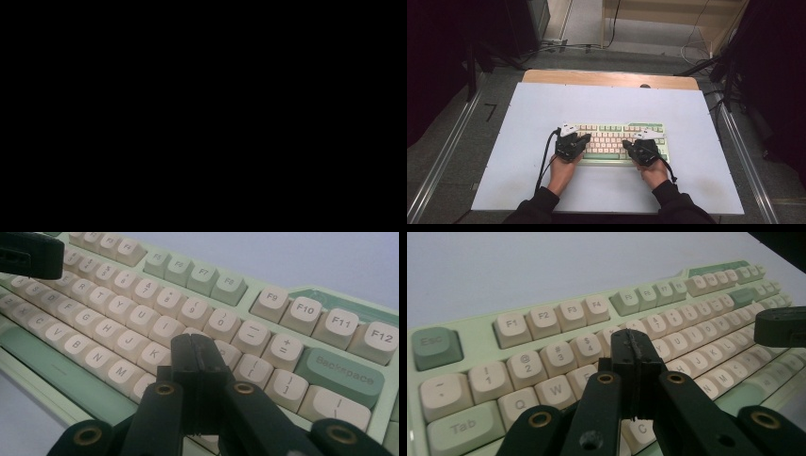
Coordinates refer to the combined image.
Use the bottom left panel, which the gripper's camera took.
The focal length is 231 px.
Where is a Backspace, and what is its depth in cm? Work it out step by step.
Position in the image: (344, 371)
Edges: (333, 391), (347, 359)
Apparent size = √((347 - 333)² + (391 - 359)²) = 35 px
True size ≈ 1.7 cm
Depth = focal length · true size / apparent size = 231 · 1.7 / 35 = 11.2 cm
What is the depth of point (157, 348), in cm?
13.5
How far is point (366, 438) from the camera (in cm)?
5.7
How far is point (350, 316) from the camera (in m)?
0.12
